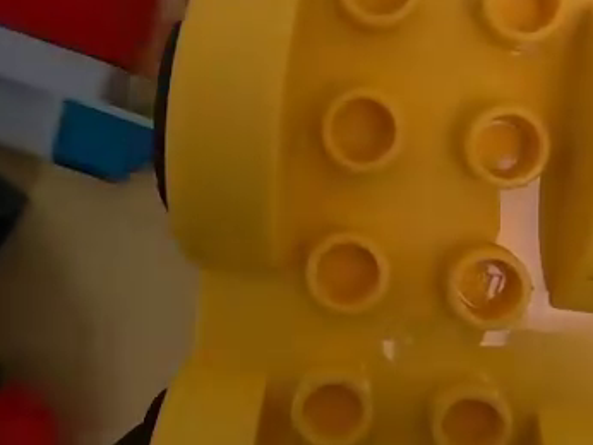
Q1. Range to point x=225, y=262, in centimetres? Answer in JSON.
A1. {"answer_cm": 7.3}

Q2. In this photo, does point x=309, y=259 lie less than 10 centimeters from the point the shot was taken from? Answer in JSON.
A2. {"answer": true}

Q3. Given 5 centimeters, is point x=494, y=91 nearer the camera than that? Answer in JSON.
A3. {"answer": false}

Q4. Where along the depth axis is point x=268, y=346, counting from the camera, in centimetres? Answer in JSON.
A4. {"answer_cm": 7.5}

